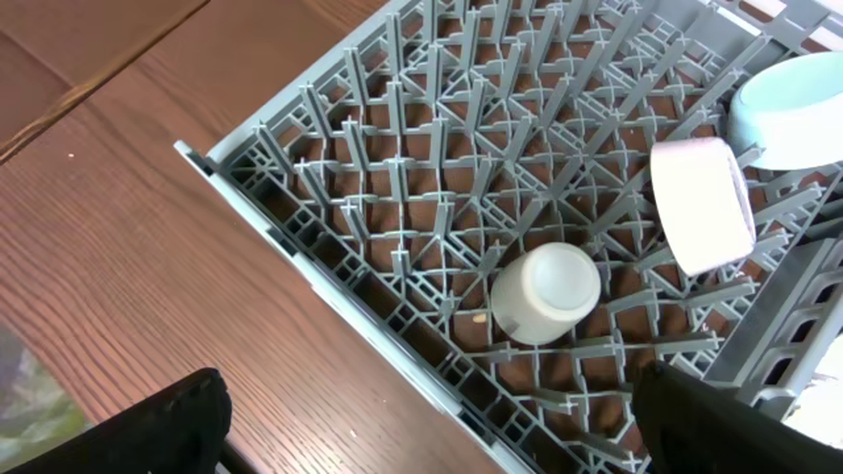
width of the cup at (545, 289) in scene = 60mm.
